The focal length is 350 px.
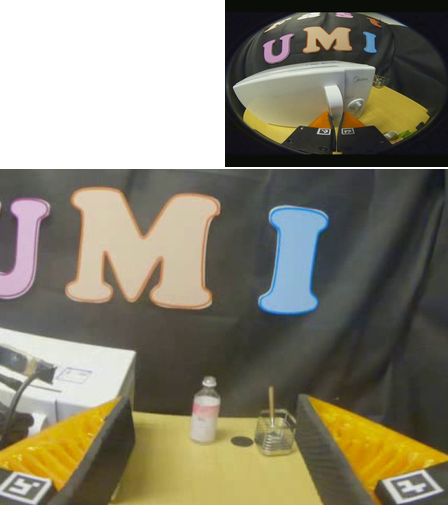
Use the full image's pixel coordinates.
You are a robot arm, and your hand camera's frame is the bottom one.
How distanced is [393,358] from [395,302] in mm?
203

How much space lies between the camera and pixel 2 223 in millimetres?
708

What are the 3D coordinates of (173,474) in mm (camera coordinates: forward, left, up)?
(653, 100, -331)

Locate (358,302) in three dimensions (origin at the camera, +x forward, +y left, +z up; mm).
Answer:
(840, -352, 91)

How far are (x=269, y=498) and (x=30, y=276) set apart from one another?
31.39 inches

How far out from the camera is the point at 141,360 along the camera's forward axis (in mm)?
852

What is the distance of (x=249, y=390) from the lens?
3.016 feet

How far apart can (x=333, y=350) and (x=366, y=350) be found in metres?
0.109

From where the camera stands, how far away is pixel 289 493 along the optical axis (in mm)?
619

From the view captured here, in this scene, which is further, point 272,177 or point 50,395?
point 272,177

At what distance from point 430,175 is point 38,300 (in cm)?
111.9

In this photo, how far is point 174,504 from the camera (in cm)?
55.6

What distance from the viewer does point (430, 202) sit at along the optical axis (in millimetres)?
735

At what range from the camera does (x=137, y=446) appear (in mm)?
730

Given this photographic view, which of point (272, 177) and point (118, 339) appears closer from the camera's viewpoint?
point (272, 177)

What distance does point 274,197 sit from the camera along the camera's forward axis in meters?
0.742

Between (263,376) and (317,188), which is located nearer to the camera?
(317,188)
